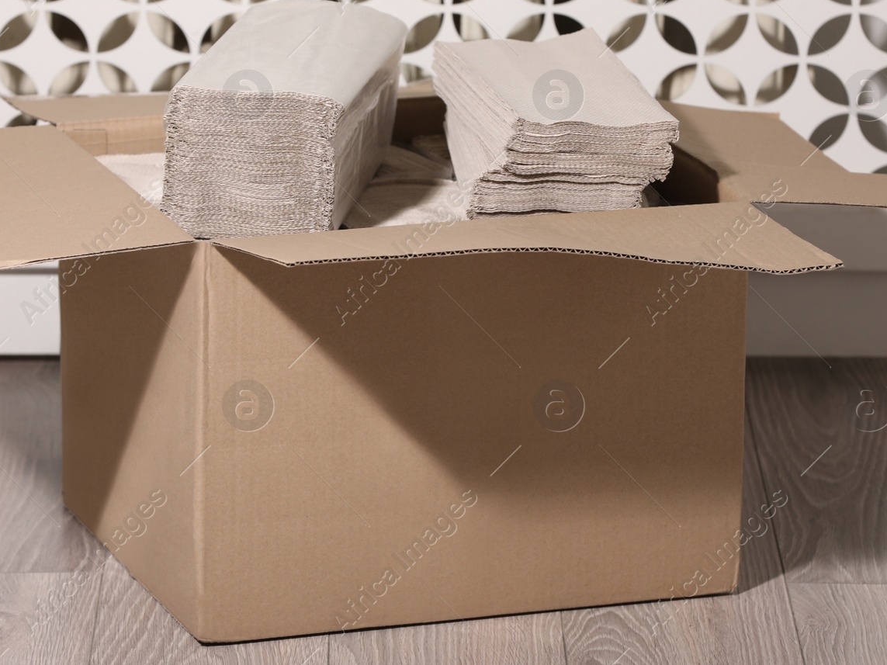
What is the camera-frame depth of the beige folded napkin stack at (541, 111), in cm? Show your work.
Edges: (446, 122), (678, 123)
Actual size parallel to the image plane ≈ 15.0 cm
Size in pixels = √((678 - 446)² + (123 - 122)²) = 232 px
Focal length ≈ 2790 px
Distance = focal length × actual size / size in pixels = 2790 × 15.0 / 232 = 180.4 cm
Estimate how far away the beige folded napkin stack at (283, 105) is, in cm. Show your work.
Edges: (164, 119), (394, 119)
Actual size parallel to the image plane ≈ 14.7 cm
Size in pixels = 394 - 164 = 230 px
Distance = focal length × actual size / size in pixels = 2790 × 14.7 / 230 = 178.3 cm
